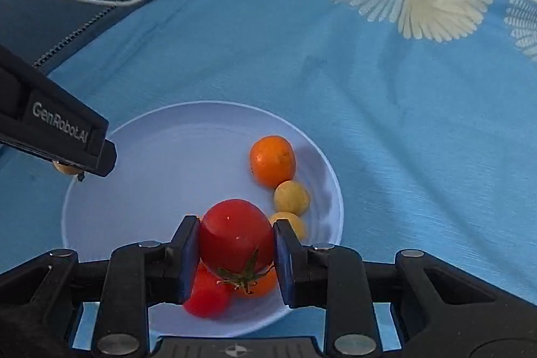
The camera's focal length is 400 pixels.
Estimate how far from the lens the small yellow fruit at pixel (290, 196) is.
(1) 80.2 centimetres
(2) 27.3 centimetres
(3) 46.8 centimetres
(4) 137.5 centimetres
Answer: (2)
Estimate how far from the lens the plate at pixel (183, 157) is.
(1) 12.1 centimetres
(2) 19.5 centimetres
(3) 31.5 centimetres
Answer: (3)
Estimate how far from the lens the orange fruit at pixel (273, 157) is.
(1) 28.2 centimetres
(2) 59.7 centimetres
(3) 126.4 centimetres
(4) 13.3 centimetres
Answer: (1)
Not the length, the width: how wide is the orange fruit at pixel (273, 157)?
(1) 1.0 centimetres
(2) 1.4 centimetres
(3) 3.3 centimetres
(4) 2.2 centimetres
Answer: (3)
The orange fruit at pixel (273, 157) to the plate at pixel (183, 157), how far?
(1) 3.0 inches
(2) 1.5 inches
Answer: (1)
